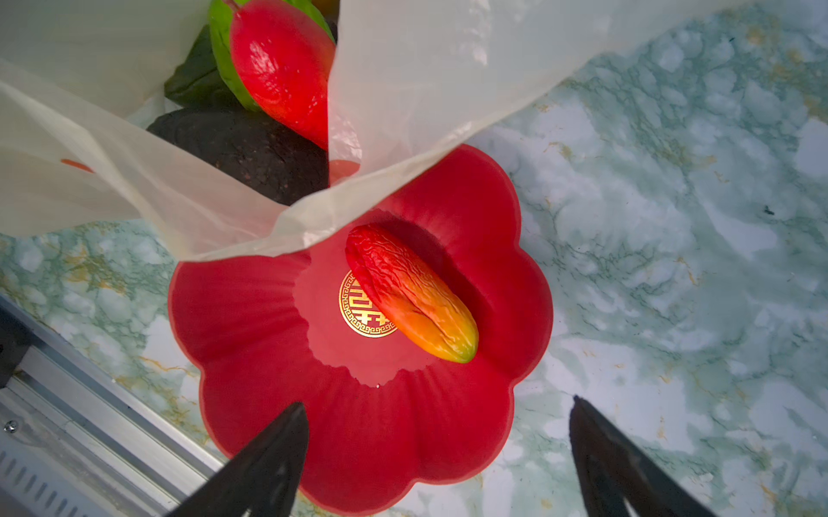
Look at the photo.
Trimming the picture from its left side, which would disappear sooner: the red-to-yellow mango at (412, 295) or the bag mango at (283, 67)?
the bag mango
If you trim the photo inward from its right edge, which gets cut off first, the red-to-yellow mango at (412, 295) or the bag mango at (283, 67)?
the red-to-yellow mango
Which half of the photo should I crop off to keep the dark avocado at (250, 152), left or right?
right
